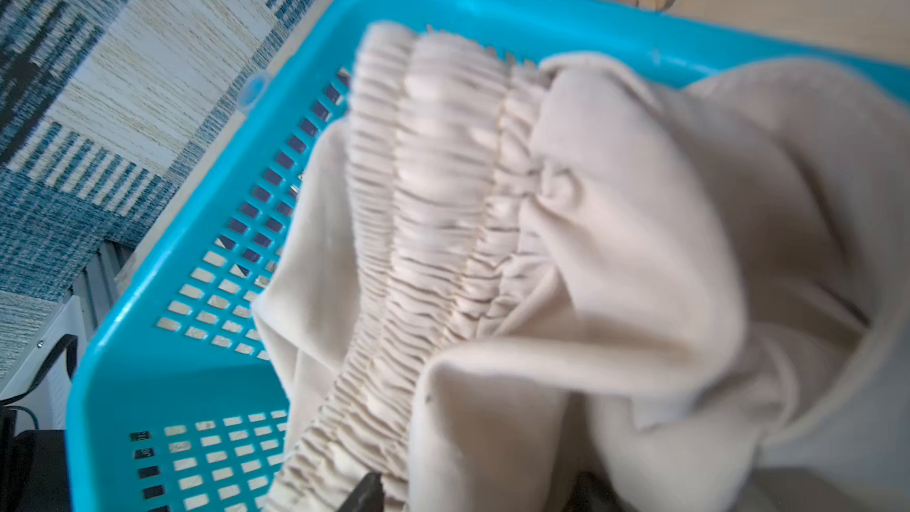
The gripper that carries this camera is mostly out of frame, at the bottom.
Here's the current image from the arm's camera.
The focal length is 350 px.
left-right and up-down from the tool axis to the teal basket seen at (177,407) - left by 169 mm and down by 52 mm
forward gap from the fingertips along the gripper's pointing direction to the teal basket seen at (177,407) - 87 mm
